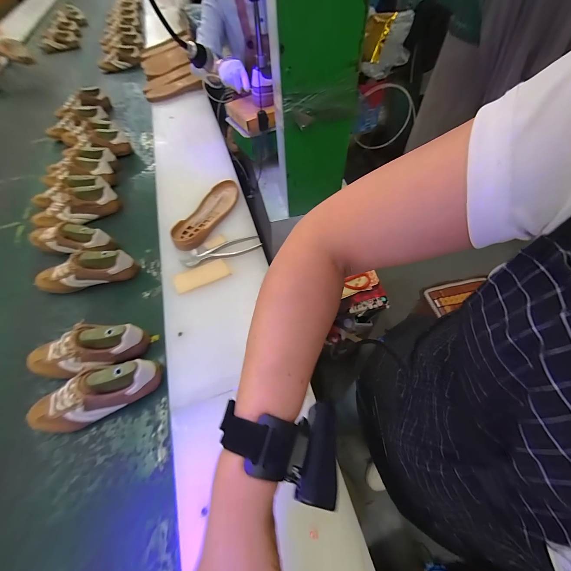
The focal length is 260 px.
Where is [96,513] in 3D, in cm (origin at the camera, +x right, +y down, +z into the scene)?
(-30.7, 37.1, 42.0)

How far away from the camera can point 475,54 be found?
42.45 inches

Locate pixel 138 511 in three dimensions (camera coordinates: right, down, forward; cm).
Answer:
(-23.7, 36.5, 41.6)

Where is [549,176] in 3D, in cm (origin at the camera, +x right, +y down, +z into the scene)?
(13.5, -5.6, 13.2)

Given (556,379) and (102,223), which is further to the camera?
(102,223)

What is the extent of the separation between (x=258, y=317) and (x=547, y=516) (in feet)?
0.732

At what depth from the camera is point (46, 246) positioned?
28.21 inches

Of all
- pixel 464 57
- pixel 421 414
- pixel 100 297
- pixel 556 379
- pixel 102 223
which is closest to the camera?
pixel 556 379

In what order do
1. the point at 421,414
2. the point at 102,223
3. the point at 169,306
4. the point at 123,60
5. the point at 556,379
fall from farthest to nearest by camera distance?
the point at 123,60 → the point at 102,223 → the point at 169,306 → the point at 421,414 → the point at 556,379

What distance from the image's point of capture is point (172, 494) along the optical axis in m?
0.427

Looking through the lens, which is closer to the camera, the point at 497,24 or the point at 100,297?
the point at 100,297

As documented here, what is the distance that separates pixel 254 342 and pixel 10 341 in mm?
771

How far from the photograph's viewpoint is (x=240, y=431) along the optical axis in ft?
0.561

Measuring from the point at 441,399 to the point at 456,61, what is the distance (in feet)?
4.936

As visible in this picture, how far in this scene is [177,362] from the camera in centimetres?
49.2

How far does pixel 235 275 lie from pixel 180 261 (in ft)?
0.456

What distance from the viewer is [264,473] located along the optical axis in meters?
0.163

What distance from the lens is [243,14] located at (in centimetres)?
91.3

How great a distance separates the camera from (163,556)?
15.07 inches

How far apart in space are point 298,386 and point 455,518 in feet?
0.898

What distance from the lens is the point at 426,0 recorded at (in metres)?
1.229

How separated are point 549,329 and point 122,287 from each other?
31.38 inches

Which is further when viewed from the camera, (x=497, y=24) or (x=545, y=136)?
(x=497, y=24)
